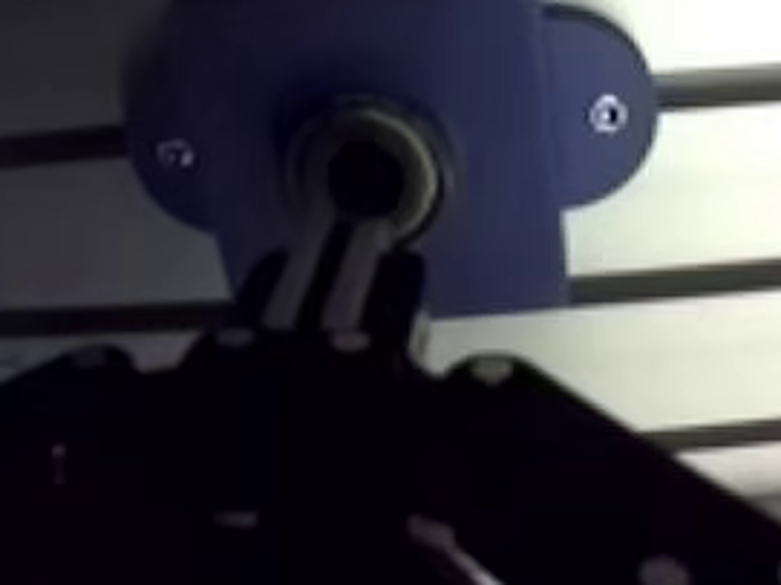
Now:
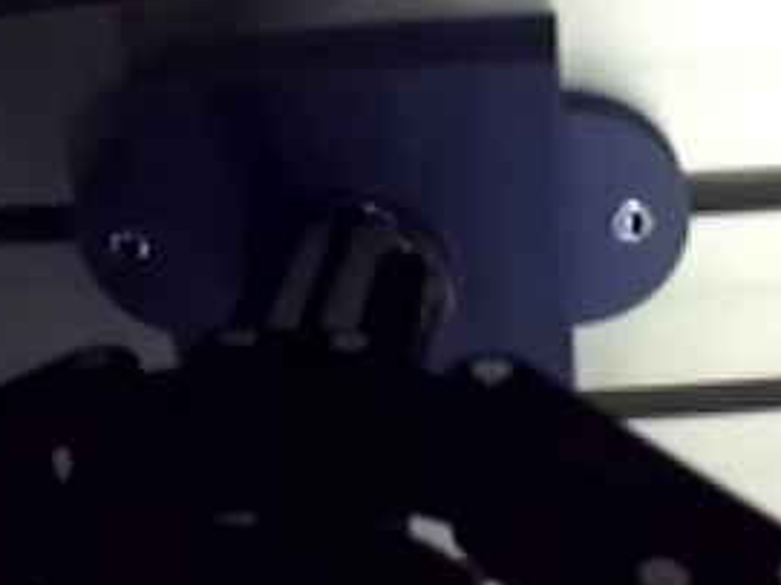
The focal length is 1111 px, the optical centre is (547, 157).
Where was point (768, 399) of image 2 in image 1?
[737, 283]
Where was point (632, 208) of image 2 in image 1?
[608, 102]
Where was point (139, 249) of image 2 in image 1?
[184, 156]
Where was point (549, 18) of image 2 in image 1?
out of view
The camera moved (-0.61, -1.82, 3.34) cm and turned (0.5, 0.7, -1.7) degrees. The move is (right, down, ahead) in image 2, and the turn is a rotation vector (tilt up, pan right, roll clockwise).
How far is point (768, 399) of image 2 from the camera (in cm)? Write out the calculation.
Same point in image 1: (737, 283)
Lens distortion: too large to triangulate
Depth by eye ≈ 23.6 cm
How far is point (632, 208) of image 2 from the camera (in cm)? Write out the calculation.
Same point in image 1: (608, 102)
Lens distortion: small
Corrected for the turn = (608, 102) rotated by (-0.5, -0.7, 1.7) degrees = (596, 113)
Shift in y = 113 - 208 = -95 px
Pixels from centre = 113 - 157 = -44 px
Depth = (focal length * move down - pixels from centre * move ahead) / shift = (1111 * (-1.82) - (-44) * 3.34) / (-95) = (-2022.02 - (-146.96)) / (-95) = -1875.06 / (-95) = 19.7 cm
